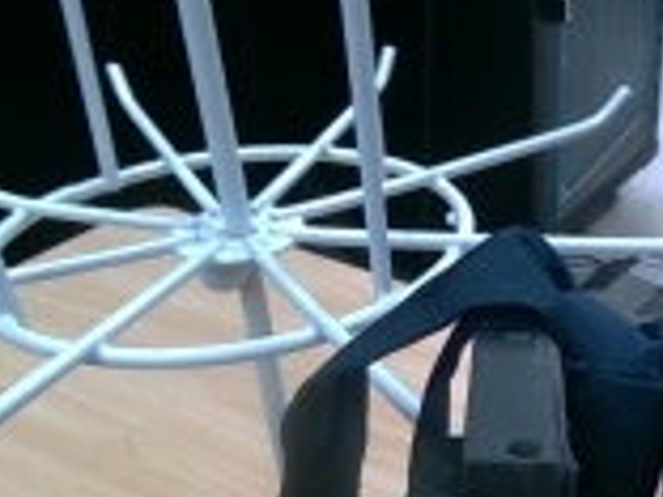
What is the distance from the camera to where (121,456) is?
18.24 inches

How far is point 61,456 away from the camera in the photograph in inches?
18.50

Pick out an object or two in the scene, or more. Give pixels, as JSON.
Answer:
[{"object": "dark navy bow tie", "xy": [592, 388]}]

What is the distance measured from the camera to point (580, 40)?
5.343 feet

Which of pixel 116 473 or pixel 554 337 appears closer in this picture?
pixel 554 337

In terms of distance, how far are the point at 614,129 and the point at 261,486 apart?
165.6 cm

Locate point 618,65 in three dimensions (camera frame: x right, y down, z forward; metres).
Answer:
(0.574, -0.371, 1.824)

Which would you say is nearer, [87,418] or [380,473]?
[380,473]

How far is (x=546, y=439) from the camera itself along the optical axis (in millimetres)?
77

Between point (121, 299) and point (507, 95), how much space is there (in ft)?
3.321

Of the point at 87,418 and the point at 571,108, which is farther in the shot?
the point at 571,108

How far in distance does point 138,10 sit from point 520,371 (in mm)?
1273

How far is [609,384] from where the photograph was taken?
0.092 m

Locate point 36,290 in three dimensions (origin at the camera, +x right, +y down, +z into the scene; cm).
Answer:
(-17.5, 2.8, 61.8)

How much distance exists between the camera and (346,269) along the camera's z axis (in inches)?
23.38

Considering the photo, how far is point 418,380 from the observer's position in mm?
479

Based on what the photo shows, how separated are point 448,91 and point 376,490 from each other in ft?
3.668

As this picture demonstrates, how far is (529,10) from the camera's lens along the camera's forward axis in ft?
4.636
